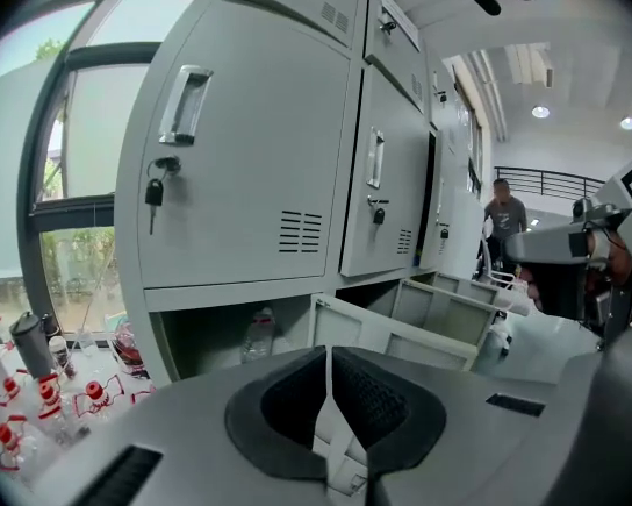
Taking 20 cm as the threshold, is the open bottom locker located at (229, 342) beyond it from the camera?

yes

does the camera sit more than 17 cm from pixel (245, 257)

yes

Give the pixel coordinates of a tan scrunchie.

The camera can't see the tan scrunchie from here.

